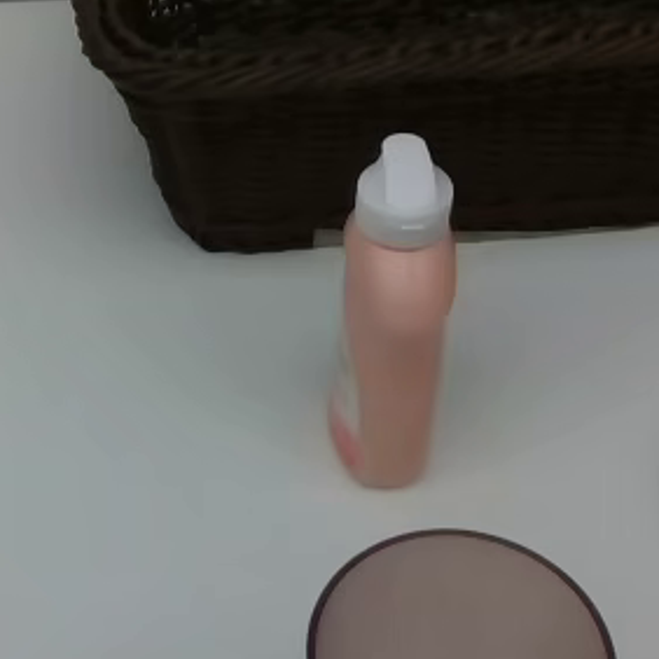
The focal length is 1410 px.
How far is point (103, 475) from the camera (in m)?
0.47
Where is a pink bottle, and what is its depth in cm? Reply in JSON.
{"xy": [398, 241], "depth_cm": 40.7}
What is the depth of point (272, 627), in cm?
43.6
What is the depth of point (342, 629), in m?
0.34
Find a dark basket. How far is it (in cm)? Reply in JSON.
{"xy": [613, 43], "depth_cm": 46.6}
